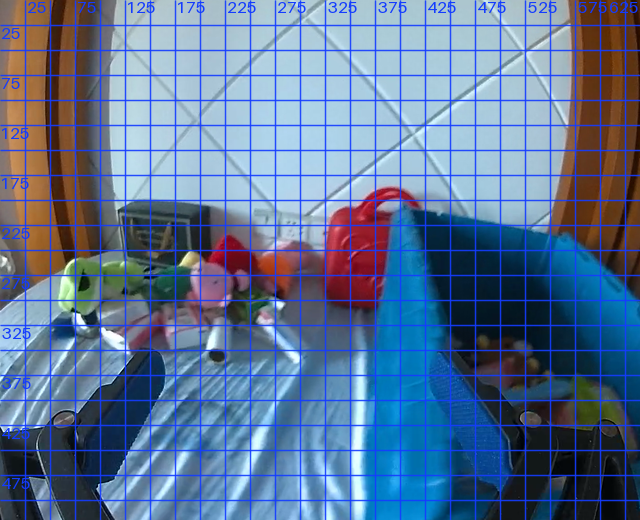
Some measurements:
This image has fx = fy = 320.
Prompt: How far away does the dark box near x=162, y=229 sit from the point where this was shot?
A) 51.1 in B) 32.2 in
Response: B

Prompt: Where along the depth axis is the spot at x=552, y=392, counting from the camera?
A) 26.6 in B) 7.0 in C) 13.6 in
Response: C

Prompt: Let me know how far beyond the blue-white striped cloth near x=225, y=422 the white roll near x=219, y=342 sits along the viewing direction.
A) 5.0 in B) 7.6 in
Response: A

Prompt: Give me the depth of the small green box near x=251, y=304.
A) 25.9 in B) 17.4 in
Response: A

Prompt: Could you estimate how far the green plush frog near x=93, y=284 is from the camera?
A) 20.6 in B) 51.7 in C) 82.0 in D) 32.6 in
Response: A

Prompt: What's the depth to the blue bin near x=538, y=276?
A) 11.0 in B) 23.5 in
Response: B

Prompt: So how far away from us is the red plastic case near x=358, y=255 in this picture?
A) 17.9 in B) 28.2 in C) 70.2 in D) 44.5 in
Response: B

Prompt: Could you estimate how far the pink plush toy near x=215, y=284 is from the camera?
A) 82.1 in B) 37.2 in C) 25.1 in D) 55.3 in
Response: C

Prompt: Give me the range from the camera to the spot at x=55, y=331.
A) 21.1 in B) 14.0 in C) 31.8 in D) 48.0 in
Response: A

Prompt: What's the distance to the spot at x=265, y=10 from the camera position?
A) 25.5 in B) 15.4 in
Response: A

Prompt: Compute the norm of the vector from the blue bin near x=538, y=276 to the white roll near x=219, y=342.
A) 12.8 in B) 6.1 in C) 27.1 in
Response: C

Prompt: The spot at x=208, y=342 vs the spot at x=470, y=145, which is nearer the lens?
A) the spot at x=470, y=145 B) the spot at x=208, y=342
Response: B

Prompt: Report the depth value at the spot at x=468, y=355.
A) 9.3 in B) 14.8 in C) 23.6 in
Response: C

